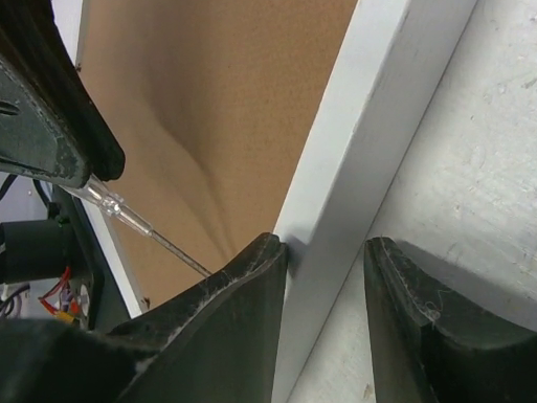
<question>need to line the fingers up with the screwdriver, which way, left or right?</question>
<answer>Left</answer>
<question>how far till the fingertips are even with the screwdriver
(Unit: centimeters)</question>
<answer>Around 4.5 cm</answer>
